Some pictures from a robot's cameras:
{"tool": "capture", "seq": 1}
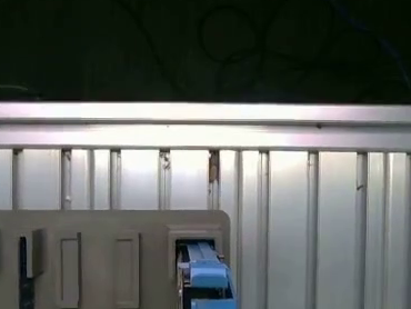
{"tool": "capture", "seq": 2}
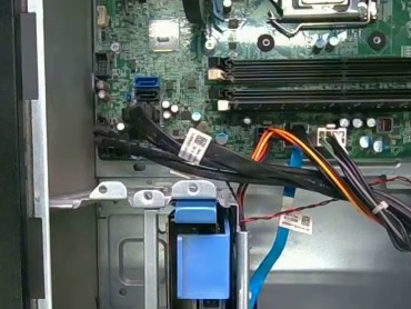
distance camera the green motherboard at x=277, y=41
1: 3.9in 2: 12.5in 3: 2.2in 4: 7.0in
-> 2
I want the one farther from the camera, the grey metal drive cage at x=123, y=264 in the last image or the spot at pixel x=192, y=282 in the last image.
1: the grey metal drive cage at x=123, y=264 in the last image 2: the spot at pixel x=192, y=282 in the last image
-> 1
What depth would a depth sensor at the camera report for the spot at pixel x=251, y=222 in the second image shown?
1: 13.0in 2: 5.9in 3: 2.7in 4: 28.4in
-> 1
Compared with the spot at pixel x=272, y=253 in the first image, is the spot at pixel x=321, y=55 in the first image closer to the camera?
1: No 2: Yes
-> 1
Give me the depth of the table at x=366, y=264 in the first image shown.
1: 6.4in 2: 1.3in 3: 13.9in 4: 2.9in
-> 3
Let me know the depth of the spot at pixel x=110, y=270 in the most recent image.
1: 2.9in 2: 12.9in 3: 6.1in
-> 2
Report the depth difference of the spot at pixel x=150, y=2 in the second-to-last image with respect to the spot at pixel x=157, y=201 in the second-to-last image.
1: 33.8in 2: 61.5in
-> 1
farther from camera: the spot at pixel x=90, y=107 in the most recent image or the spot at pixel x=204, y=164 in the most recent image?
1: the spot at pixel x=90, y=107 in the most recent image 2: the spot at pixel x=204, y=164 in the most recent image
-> 1
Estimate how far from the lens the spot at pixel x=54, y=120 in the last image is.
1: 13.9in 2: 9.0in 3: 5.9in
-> 2
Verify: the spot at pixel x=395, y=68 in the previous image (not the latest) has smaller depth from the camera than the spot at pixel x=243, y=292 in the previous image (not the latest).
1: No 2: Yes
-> 1
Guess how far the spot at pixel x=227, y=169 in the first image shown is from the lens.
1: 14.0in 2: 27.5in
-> 1
